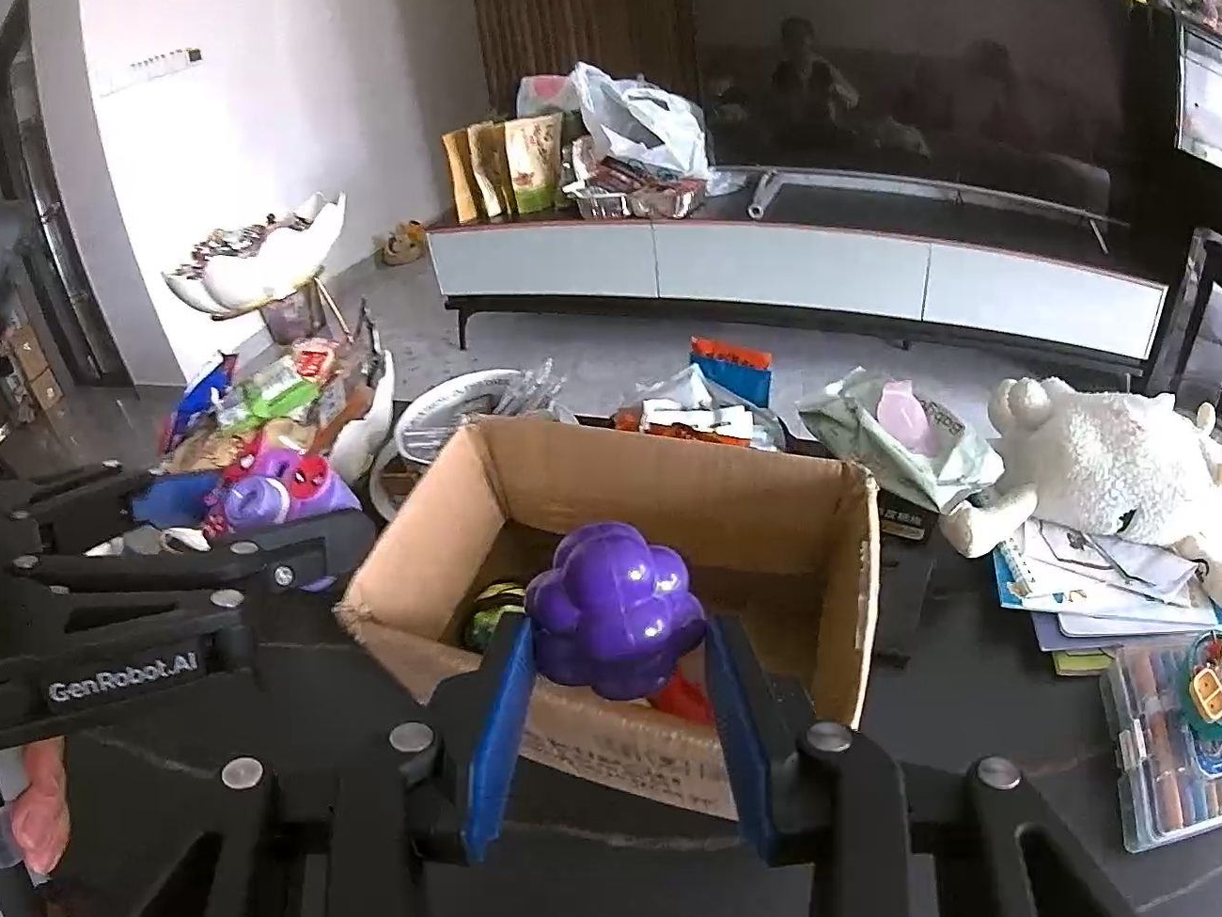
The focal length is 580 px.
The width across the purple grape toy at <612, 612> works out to 1.3 in.
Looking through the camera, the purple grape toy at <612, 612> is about 4.4 in away.
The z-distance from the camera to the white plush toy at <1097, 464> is 12.5 in.
